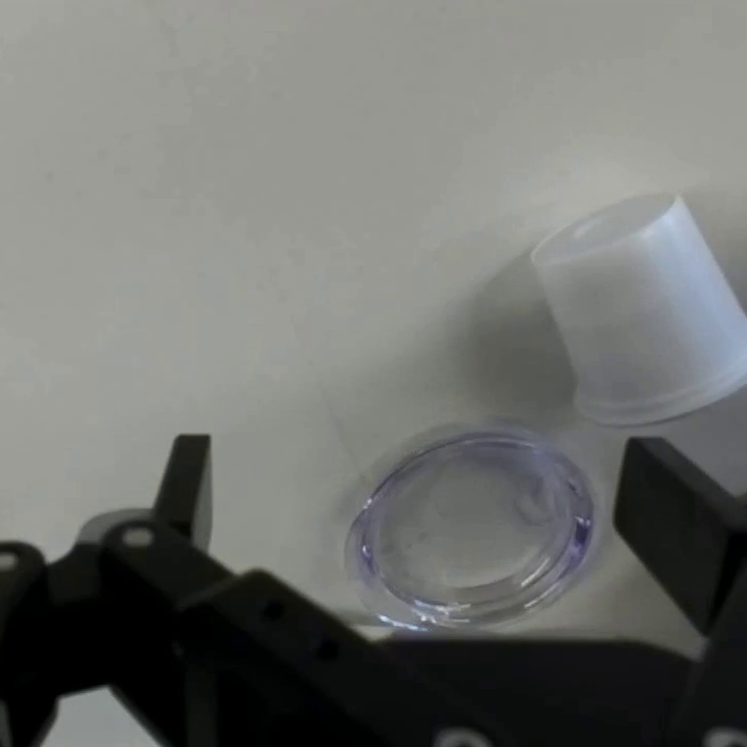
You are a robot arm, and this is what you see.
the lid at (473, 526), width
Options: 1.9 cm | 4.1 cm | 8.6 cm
8.6 cm
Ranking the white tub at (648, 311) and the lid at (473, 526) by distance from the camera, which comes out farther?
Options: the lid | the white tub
the lid
